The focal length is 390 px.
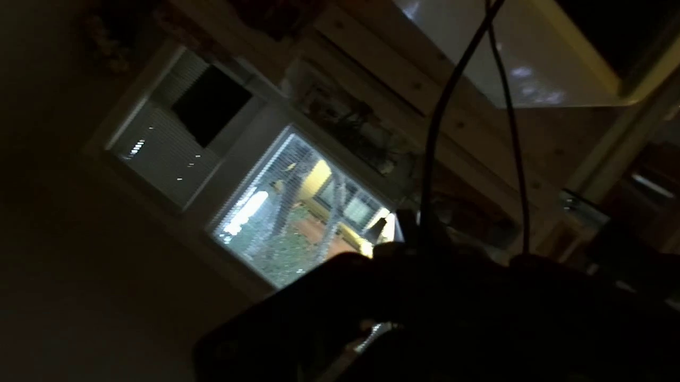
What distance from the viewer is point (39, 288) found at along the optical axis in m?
2.445

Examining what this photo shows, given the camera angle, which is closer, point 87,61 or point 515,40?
point 515,40

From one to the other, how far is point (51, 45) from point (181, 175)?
0.944 metres

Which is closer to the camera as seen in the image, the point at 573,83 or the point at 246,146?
the point at 573,83

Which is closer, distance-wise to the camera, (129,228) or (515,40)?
(515,40)

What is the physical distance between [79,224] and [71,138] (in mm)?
544

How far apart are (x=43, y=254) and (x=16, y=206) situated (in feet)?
1.124

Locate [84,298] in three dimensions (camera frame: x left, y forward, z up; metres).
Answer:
(1.652, 2.496, -0.678)

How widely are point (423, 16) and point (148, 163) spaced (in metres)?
2.370

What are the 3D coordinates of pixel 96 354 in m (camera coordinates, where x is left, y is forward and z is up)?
(1.586, 2.515, -1.047)

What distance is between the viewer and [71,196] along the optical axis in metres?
2.476

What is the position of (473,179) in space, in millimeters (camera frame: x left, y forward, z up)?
(-704, 2106, 73)

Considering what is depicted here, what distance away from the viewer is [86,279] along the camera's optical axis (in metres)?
2.495

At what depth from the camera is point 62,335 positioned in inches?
97.47

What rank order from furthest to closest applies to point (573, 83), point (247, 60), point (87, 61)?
point (87, 61) > point (247, 60) > point (573, 83)

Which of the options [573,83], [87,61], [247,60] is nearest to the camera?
[573,83]

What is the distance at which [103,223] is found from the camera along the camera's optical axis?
2503 mm

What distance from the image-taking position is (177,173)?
8.121 feet

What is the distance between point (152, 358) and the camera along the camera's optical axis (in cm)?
256.2

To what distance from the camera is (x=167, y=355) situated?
8.431 feet

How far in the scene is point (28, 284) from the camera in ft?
7.974

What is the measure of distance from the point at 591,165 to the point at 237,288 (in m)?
2.428

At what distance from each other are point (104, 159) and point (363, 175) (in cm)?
162.9
